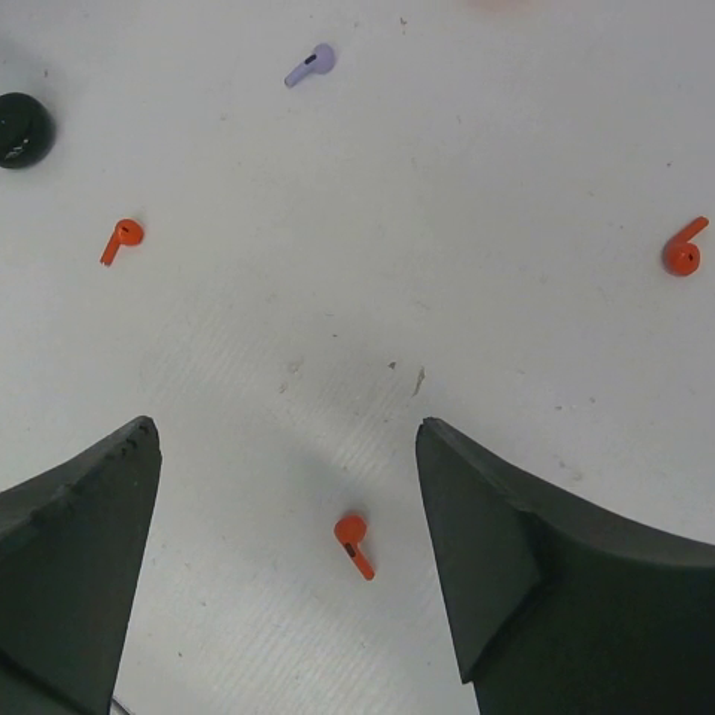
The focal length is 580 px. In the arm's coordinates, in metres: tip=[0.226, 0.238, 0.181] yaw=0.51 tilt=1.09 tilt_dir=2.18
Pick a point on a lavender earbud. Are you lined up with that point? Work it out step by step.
Lavender earbud: pixel (319, 63)
Where the gripper would land, going straight down: (349, 454)
Gap right in the image ≈ -0.012 m
Gap up in the image ≈ 0.228 m
Image right, in the arm's axes = (cos(yaw), sin(yaw)) = (cos(0.51), sin(0.51)) = (0.873, 0.488)
Image up, in the arm's axes = (-sin(yaw), cos(yaw)) = (-0.488, 0.873)
Move = gap right * image right + gap up * image up = -0.012 * (0.873, 0.488) + 0.228 * (-0.488, 0.873) = (-0.122, 0.193) m
New position = tip + move = (0.226, 0.238) + (-0.122, 0.193) = (0.104, 0.431) m
Length of the move = sqrt((-0.122)^2 + 0.193^2) = 0.228 m
Lined up (within 0.02 m)? 0.228 >= 0.02, so no
